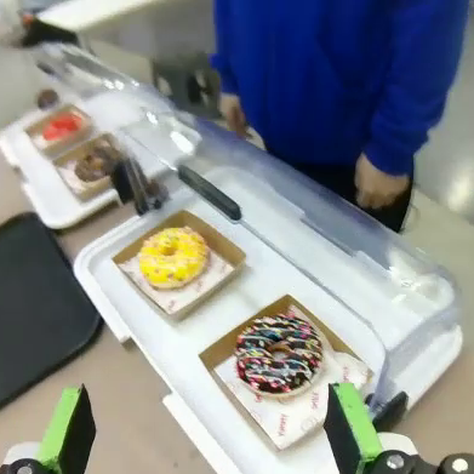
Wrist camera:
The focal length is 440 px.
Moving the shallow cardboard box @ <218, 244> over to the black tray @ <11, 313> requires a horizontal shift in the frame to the left.
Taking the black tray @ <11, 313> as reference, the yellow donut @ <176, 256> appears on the right side in the photo.
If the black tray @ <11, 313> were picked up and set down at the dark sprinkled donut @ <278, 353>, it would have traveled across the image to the right.
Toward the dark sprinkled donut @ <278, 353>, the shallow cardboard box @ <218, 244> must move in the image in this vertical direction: down.
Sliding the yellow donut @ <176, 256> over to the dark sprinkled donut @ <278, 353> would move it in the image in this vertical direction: down.
